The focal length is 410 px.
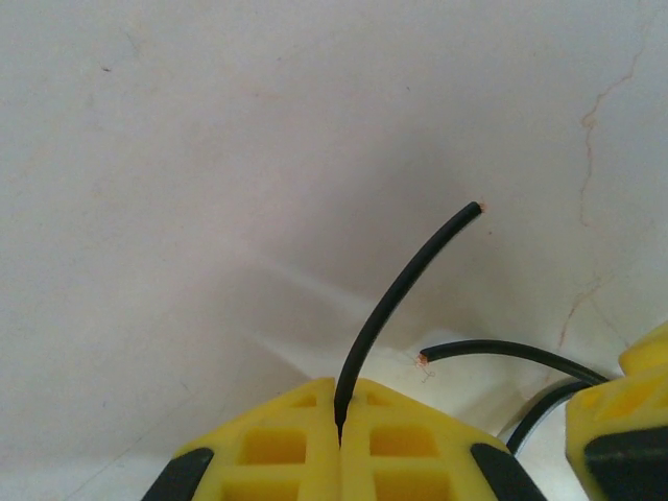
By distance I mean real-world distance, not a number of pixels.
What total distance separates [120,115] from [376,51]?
0.212 ft

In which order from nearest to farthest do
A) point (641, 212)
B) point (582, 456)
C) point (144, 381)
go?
point (582, 456) < point (144, 381) < point (641, 212)

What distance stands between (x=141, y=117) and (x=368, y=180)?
0.183ft

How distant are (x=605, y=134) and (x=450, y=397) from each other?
0.275ft

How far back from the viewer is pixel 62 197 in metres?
0.091

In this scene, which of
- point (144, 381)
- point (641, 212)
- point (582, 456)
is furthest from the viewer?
point (641, 212)

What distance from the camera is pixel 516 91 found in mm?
110

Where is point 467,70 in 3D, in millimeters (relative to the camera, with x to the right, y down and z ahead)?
(35, -48, 109)

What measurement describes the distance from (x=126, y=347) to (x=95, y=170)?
4.0 cm

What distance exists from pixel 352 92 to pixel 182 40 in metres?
0.043

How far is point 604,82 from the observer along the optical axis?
11.5cm

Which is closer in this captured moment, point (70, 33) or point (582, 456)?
point (582, 456)

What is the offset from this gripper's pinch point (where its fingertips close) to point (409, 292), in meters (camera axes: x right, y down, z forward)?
(0.017, -0.024, 0.006)

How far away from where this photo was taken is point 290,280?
0.096 metres

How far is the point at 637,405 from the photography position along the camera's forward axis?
6.7cm

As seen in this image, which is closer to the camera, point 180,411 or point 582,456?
point 582,456

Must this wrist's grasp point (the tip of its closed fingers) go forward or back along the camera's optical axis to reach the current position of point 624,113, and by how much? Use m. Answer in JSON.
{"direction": "forward", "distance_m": 0.021}

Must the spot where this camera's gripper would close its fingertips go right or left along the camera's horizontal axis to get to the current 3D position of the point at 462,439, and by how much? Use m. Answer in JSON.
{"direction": "right", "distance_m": 0.019}

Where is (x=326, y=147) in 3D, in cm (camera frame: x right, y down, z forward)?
(-0.2, -2.5, 10.1)

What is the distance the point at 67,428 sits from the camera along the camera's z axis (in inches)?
3.36

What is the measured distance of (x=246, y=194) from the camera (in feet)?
0.317

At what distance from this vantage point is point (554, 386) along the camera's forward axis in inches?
4.02

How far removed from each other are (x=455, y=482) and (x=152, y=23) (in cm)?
11.4

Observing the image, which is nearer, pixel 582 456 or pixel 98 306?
pixel 582 456

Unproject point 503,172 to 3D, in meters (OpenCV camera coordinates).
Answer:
(0.044, -0.020, 0.107)

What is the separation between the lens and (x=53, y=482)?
0.084 metres

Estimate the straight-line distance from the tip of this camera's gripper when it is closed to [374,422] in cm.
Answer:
2.3
